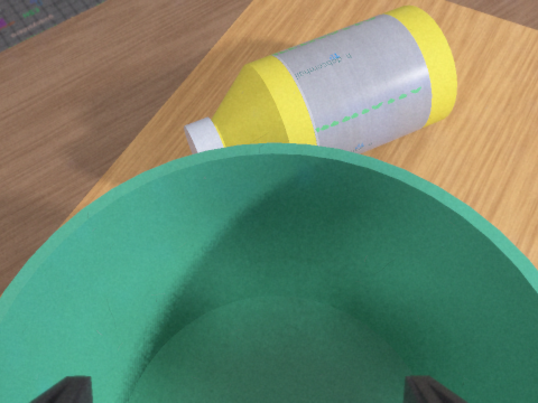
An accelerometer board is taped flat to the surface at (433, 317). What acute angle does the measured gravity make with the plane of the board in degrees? ~14 deg
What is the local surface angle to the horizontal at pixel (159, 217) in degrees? ~86 deg
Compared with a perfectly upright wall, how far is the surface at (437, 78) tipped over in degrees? ~37 deg
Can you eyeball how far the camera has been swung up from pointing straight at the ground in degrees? ~30 deg
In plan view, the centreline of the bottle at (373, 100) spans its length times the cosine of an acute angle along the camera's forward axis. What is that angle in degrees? ~68 deg
